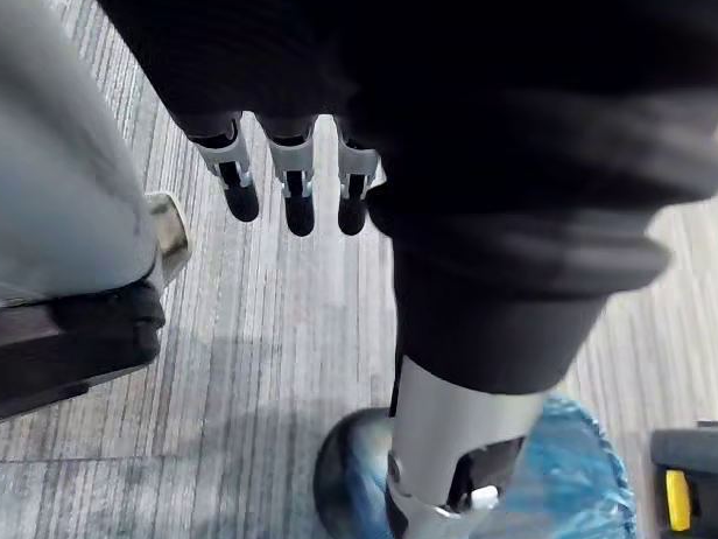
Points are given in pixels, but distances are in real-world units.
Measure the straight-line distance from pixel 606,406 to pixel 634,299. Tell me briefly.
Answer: About 13 inches.
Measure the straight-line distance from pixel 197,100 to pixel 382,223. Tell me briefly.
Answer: About 2 inches.
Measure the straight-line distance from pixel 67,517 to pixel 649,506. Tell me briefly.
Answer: About 41 inches.
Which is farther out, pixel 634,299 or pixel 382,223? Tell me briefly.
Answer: My answer is pixel 634,299.
